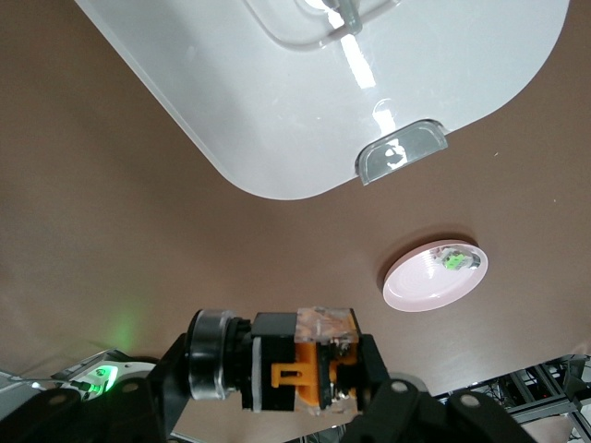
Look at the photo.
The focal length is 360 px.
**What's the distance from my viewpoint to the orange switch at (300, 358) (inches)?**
around 5.1 in

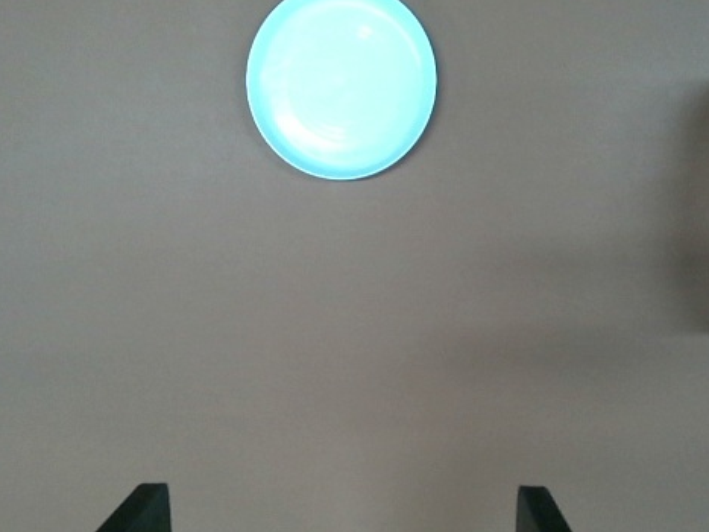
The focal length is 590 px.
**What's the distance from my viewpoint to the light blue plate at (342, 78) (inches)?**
around 23.1 in

